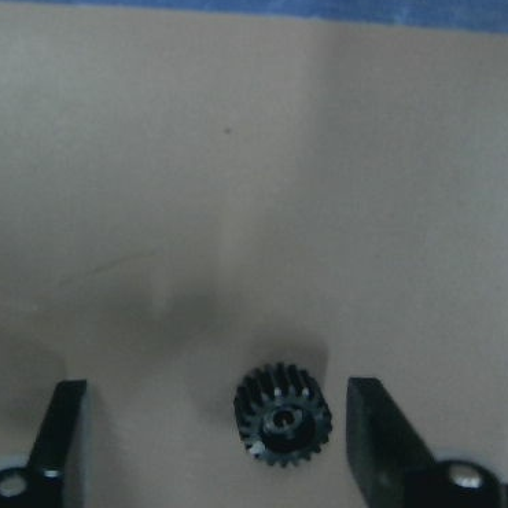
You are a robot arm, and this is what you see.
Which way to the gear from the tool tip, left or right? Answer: Right.
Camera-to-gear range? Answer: ~0.150 m.
